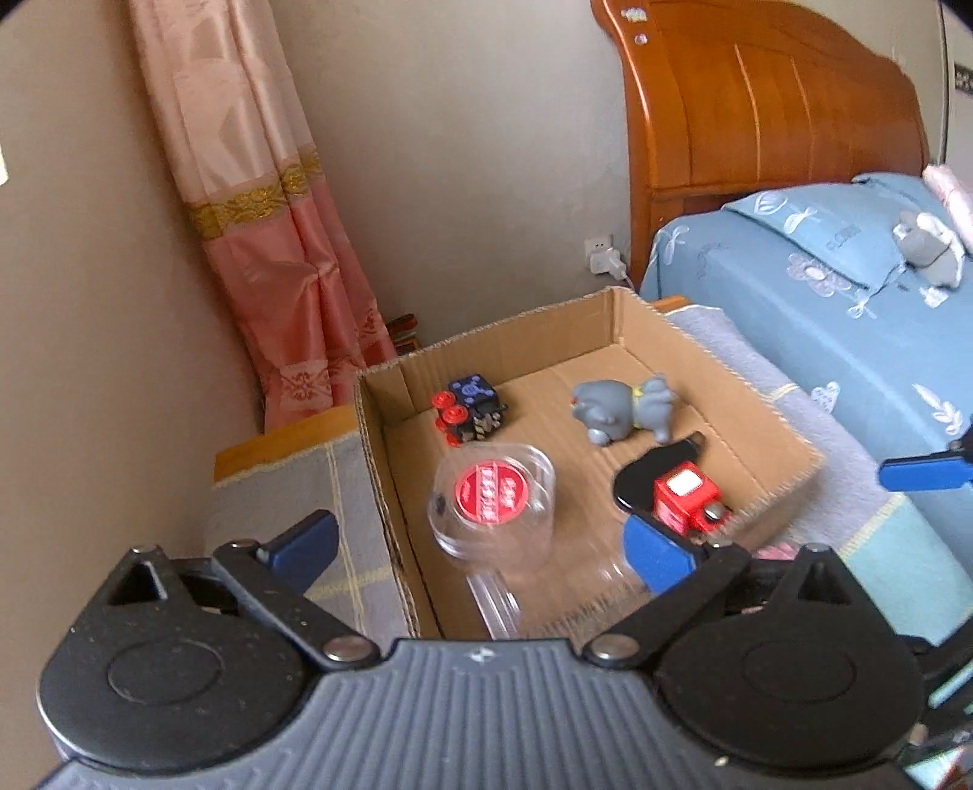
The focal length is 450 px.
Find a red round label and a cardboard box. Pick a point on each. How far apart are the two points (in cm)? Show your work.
Red round label: at (491, 489), depth ~ 26.6 cm
Cardboard box: at (535, 355), depth ~ 40.4 cm
Gap across the image ~ 10.5 cm
Depth gap = 40.4 - 26.6 = 13.8 cm
Straight-line distance = sqrt(gap across the image**2 + depth gap**2) = sqrt(10.5**2 + 13.8**2) = 17.3 cm
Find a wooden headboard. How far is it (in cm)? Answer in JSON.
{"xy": [745, 97], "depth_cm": 78.4}
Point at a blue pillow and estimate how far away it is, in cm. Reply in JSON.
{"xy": [843, 226], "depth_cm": 68.8}
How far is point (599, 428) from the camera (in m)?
0.314
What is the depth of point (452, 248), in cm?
103.7
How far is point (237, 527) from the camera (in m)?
0.338
